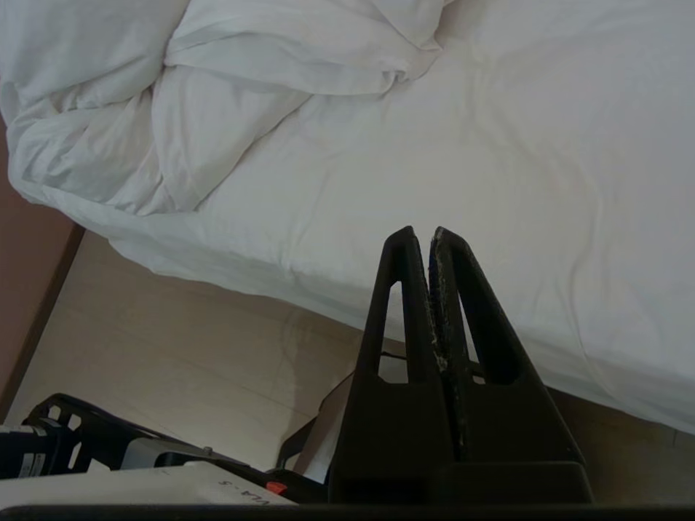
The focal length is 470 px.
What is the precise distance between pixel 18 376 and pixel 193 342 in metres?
0.980

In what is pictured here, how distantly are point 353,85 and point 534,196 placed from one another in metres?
0.238

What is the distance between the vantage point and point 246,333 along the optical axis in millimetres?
1427

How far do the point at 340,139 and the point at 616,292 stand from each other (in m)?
0.342

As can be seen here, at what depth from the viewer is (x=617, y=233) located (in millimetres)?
364

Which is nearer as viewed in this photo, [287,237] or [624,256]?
[624,256]

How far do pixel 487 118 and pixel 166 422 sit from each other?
55.66 inches

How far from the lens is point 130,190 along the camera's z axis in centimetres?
65.6

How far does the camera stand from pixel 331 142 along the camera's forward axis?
1.851ft

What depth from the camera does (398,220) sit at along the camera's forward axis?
489mm

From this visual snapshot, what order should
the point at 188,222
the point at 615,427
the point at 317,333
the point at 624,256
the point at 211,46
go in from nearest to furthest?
the point at 624,256 → the point at 211,46 → the point at 188,222 → the point at 615,427 → the point at 317,333

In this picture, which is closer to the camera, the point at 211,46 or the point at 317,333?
the point at 211,46

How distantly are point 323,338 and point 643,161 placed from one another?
3.261 ft

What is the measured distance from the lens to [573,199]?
0.391 meters

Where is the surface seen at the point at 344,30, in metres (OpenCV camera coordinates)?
(-0.002, -0.235, 0.487)

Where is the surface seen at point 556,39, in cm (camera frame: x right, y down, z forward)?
(20.5, -21.7, 44.5)

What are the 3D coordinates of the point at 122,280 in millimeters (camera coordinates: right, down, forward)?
(-836, 76, 1856)

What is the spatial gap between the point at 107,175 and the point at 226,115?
17.9cm

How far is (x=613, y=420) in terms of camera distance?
0.901m

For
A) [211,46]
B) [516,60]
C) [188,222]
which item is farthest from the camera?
[188,222]

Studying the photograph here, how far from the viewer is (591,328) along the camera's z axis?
1.207 ft

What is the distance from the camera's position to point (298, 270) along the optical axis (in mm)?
579
